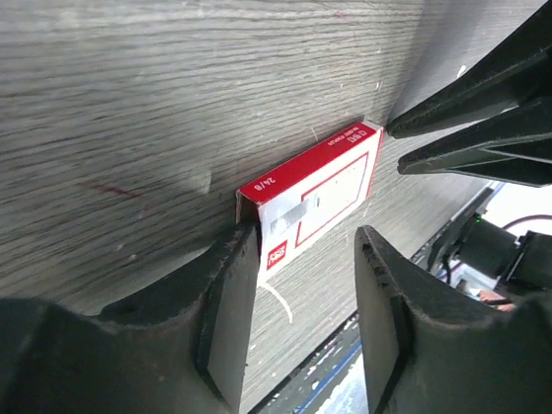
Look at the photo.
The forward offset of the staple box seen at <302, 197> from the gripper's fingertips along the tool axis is 11 mm.
